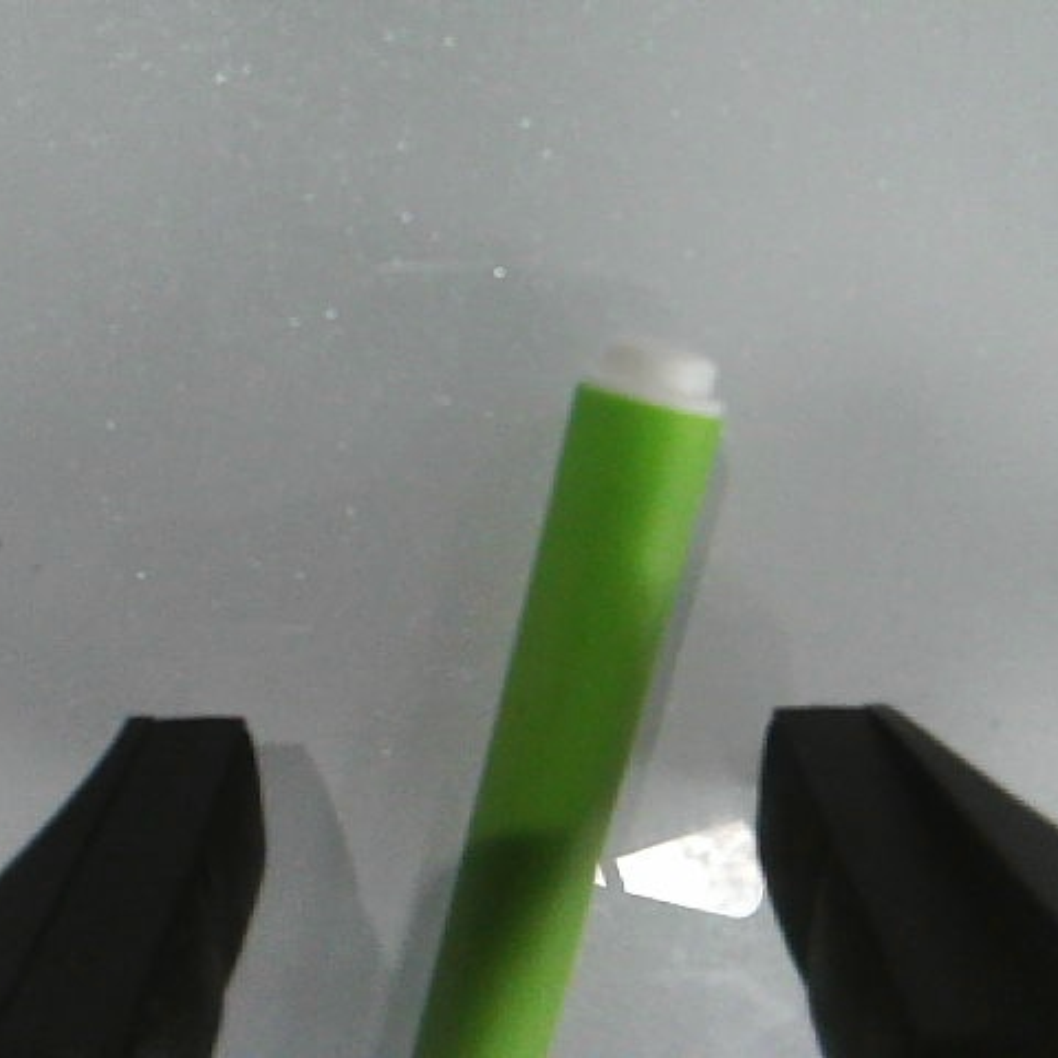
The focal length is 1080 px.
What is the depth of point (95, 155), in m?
0.116
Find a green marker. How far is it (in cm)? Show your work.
Position in the image: (649, 417)
Edges: (504, 693), (635, 725)
Span in pixels = sqrt((635 - 504)^2 + (725 - 693)^2) = 135 px
Actual span: about 1.3 cm
Depth = focal length * actual span / span in pixels = 1080 * 1.3 / 135 = 10.4 cm
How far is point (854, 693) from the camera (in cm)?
12.1
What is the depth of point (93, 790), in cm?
9.4
